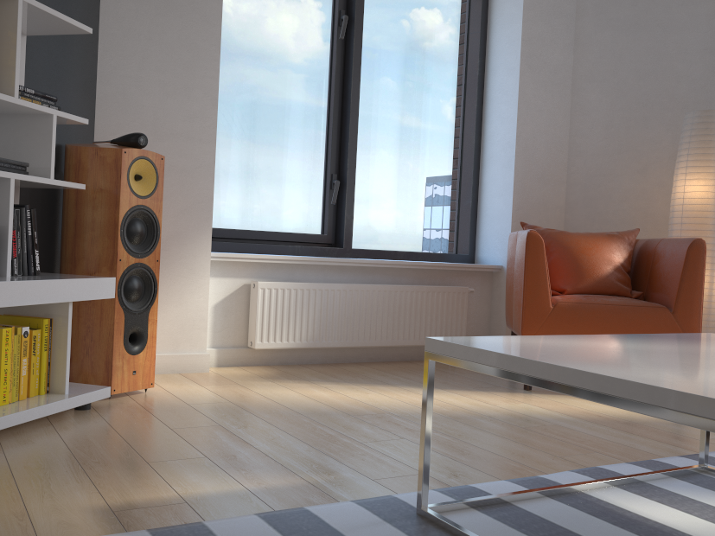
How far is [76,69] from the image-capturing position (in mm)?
3376

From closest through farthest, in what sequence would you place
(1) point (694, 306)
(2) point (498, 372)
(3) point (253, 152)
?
1. (2) point (498, 372)
2. (1) point (694, 306)
3. (3) point (253, 152)

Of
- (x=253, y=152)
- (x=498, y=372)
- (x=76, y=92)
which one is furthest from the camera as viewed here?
(x=253, y=152)

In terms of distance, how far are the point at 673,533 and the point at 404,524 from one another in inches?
25.3

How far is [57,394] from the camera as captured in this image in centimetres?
274

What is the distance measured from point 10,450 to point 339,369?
6.87ft

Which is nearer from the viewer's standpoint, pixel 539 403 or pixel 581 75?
pixel 539 403

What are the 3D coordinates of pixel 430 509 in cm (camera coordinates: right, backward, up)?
(18, -186, -58)

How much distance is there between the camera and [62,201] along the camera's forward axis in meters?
3.25

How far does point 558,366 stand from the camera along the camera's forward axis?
148 cm

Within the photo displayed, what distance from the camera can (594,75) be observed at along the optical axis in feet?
16.3

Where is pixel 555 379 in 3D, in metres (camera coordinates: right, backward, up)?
(0.38, -1.49, -0.22)

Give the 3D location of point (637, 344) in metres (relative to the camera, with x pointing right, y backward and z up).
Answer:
(0.71, -1.95, -0.19)

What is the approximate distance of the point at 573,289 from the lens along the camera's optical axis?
4.00 metres

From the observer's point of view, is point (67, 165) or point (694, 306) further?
point (694, 306)

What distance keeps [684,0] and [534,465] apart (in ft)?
12.0

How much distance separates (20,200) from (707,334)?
8.46 feet

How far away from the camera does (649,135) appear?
4895 mm

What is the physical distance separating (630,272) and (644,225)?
0.64 metres

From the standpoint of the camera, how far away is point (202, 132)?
3788 millimetres

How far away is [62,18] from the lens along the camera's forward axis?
2.77 metres

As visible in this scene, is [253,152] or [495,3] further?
[495,3]

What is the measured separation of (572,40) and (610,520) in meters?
3.83
